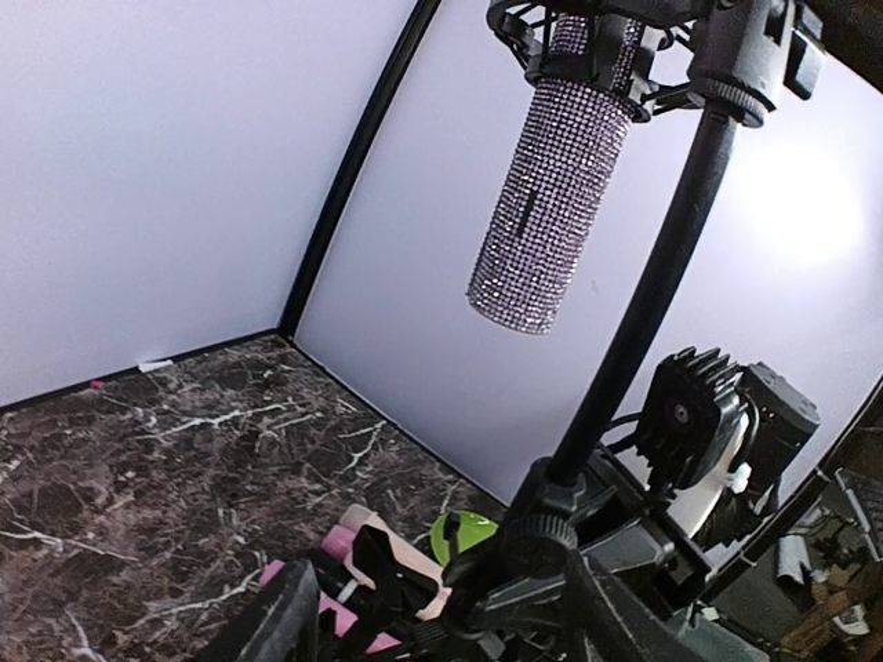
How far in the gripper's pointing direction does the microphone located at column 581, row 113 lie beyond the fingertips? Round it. about 10 centimeters
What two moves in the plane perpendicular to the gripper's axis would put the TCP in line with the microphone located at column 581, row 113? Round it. 5 centimeters right and 10 centimeters up
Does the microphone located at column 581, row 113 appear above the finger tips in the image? yes
